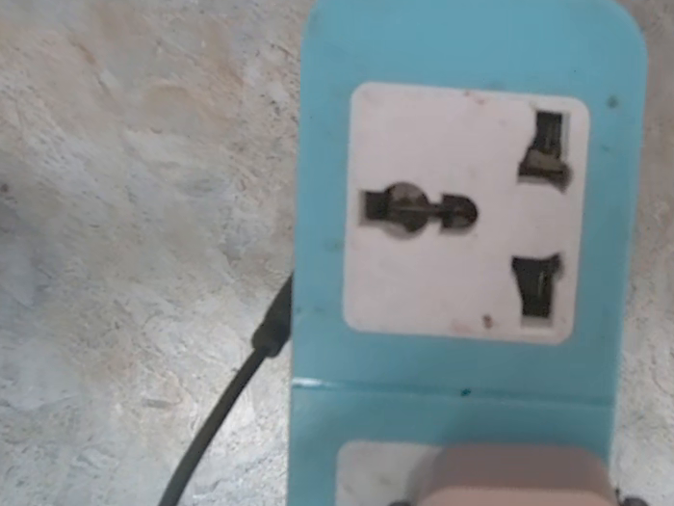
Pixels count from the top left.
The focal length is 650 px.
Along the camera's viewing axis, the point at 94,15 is six inches out.
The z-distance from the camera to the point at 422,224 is three inches.
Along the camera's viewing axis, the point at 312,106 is three inches out.
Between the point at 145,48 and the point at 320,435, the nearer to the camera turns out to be the point at 320,435.
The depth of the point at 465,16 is three inches.
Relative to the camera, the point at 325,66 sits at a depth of three inches.
